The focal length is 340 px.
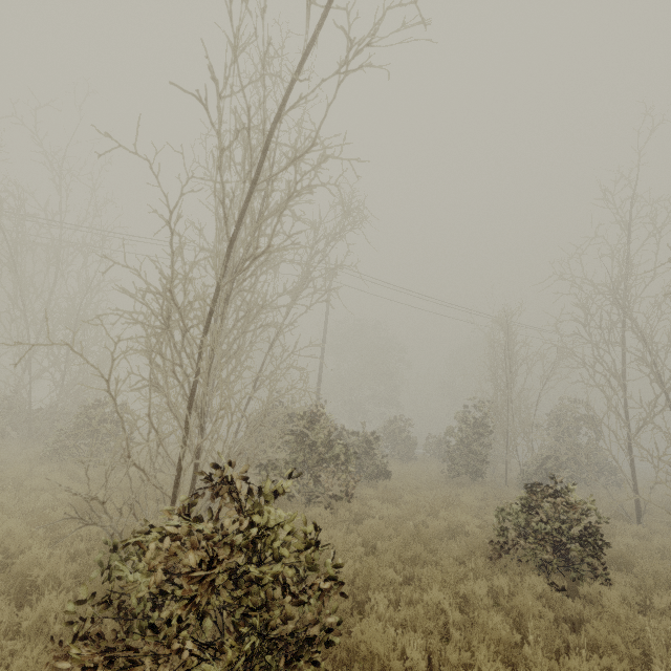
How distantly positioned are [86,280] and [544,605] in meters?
21.2

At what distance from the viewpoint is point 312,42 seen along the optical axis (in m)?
3.87

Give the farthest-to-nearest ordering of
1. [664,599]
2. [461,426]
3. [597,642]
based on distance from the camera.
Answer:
[461,426] > [664,599] > [597,642]

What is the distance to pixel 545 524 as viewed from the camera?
7062 mm

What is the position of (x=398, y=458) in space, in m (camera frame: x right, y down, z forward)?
(4.38, 8.51, 23.17)

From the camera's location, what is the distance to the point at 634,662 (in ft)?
14.8

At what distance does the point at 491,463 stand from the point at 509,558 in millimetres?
10143

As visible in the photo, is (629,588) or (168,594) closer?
(168,594)

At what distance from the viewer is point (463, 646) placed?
15.6ft

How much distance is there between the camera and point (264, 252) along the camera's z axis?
505 centimetres

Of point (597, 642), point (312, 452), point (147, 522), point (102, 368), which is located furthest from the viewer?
point (102, 368)

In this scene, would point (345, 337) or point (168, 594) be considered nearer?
point (168, 594)

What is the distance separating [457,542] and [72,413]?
18.5m

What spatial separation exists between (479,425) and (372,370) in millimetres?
27729

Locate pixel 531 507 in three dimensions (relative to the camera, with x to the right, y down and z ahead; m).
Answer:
(4.33, 3.82, 7.43)

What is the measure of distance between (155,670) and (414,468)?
17.5m

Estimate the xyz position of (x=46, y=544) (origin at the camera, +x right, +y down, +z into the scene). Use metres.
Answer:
(-5.18, 3.75, 6.02)

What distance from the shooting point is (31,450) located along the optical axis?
44.7ft

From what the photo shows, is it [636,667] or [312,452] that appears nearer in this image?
[636,667]

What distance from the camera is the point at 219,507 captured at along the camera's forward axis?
10.5 ft

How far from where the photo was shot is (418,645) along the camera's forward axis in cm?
442

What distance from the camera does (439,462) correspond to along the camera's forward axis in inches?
924
